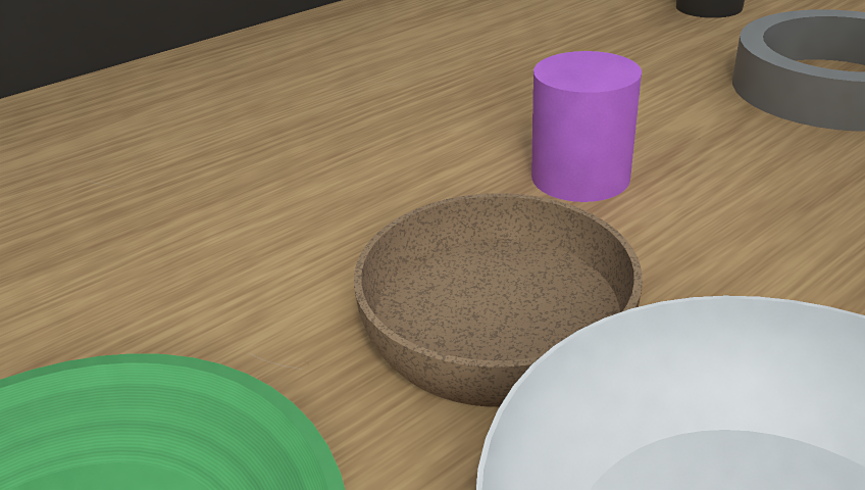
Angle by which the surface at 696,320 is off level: 81 degrees
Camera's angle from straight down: 55 degrees
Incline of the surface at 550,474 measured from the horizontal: 45 degrees
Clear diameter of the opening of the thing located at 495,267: 86 millimetres
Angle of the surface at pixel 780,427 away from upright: 52 degrees
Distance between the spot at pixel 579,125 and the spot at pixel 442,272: 81 millimetres
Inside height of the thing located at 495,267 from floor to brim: 17 millimetres
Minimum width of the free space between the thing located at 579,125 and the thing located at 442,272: 35 millimetres
